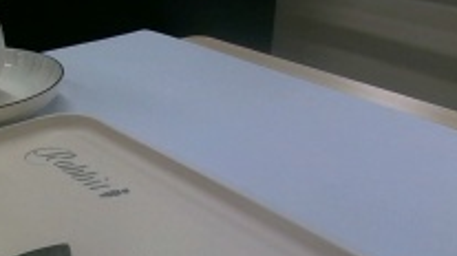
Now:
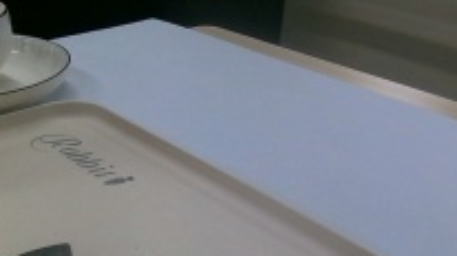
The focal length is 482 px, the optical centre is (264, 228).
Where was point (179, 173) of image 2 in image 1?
[174, 184]
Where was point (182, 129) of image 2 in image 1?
[176, 140]
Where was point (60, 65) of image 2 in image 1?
[54, 78]
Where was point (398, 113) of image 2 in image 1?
[390, 121]
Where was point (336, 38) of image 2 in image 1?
[327, 46]
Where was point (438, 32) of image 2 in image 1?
[427, 39]
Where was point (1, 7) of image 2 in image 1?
out of view
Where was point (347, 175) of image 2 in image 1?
[341, 183]
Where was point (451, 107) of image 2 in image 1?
[442, 113]
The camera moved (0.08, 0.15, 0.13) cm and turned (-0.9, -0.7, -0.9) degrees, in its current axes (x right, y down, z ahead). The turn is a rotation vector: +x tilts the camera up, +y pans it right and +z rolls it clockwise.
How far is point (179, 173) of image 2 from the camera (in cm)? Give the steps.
In image 1: (174, 184)
Lens distortion: small
With the camera's turn undone = (174, 184) rotated by (0.9, 0.7, 0.9) degrees = (181, 175)
Disparity in x = 181 - 179 = 2 px, too small to triangulate
Depth by eye ~ 33.2 cm
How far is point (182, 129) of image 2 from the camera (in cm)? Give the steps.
In image 1: (176, 140)
Lens distortion: small
With the camera's turn undone = (176, 140) rotated by (0.9, 0.7, 0.9) degrees = (183, 131)
Disparity in y = 131 - 129 = 2 px, too small to triangulate
Depth by eye ~ 39.4 cm
